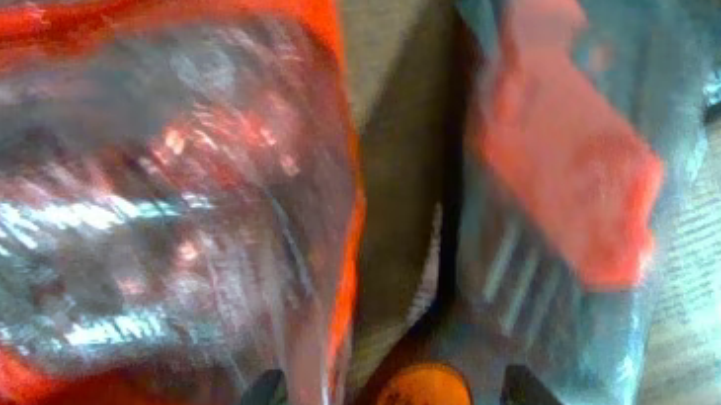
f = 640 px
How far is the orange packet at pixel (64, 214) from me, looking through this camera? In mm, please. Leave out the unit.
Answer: 107
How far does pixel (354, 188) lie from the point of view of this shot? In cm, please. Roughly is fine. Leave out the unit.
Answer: 12
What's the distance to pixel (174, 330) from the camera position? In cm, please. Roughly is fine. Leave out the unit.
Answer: 11
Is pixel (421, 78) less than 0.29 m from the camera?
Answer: yes
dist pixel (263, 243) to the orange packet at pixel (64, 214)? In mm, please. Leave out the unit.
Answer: 32
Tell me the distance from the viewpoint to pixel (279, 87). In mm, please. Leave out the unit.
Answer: 114
